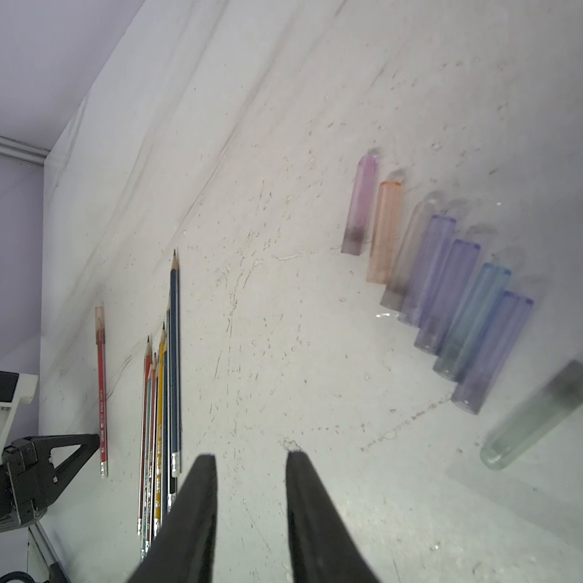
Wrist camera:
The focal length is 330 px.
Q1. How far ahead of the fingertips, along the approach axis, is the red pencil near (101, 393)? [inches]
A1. ~9.9in

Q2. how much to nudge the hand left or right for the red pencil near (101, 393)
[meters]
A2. 0.188m to the left

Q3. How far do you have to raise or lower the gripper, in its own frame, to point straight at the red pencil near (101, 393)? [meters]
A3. 0.215m down

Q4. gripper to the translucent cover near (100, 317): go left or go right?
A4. Left

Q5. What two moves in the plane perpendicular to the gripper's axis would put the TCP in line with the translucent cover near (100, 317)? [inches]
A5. 7.9in to the left; 5.7in down

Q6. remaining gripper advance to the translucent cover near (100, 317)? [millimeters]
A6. ~310mm

